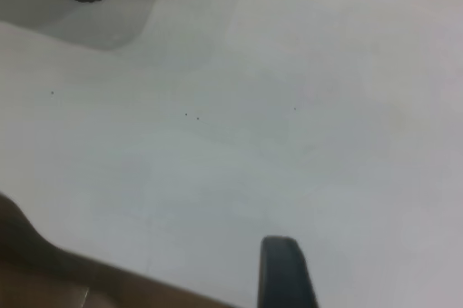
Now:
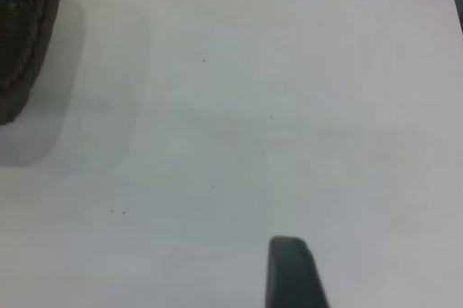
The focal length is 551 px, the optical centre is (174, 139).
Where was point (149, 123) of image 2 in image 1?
[240, 29]
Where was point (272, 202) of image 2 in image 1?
[354, 139]
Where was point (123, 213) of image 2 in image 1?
[196, 119]
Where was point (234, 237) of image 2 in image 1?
[305, 167]
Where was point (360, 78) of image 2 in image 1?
out of view
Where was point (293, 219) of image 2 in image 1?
[372, 161]
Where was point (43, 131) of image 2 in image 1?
[129, 17]
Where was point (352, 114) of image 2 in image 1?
out of view
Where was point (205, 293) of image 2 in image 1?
[263, 216]
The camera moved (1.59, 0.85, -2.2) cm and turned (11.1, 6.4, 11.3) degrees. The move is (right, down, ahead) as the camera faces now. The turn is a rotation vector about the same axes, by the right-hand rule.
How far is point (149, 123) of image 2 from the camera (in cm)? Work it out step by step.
In image 1: (240, 29)
Lens distortion: small
With the camera's turn undone = (240, 29) rotated by (-11.1, -6.4, -11.3) degrees = (166, 132)
Shift in x = 166 − 149 = 17 px
Pixels from centre = 166 − 174 = -8 px
Depth = (focal length × move right − pixels from centre × move ahead) / shift = (551 × 1.59 − (-8) × (-2.2)) / 17 = (876.09 − 17.6) / 17 = 858.49 / 17 = 50.5 cm
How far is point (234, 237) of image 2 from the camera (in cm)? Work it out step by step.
In image 1: (305, 167)
Lens distortion: small
With the camera's turn undone = (305, 167) rotated by (-11.1, -6.4, -11.3) degrees = (257, 253)
Shift in x = 257 − 234 = 23 px
Pixels from centre = 257 − 174 = 83 px
Depth = (focal length × move right − pixels from centre × move ahead) / shift = (551 × 1.59 − 83 × (-2.2)) / 23 = (876.09 − (-182.6)) / 23 = 1058.69 / 23 = 46.0 cm
